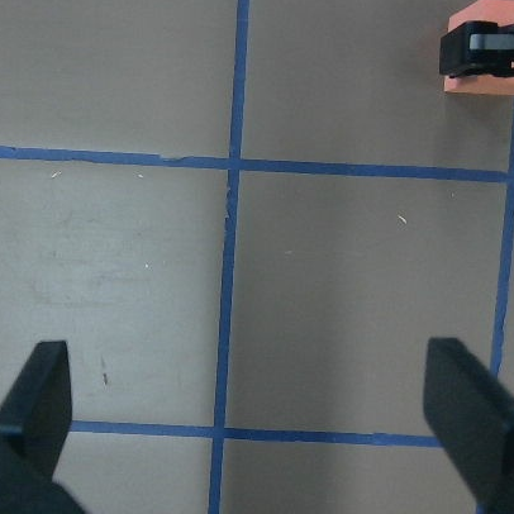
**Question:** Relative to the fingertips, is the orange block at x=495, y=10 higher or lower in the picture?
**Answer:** In the picture, the orange block at x=495, y=10 appears higher than the fingertips.

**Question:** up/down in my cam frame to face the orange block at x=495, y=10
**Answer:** That's a move up.

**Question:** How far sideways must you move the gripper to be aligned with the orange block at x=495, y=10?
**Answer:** Roughly 20 cm to the right for the orange block at x=495, y=10.

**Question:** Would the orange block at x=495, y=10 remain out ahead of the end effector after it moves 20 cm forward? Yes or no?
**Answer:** Yes.

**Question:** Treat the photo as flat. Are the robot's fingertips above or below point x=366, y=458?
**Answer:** The robot's fingertips appear above point x=366, y=458 in the photo.

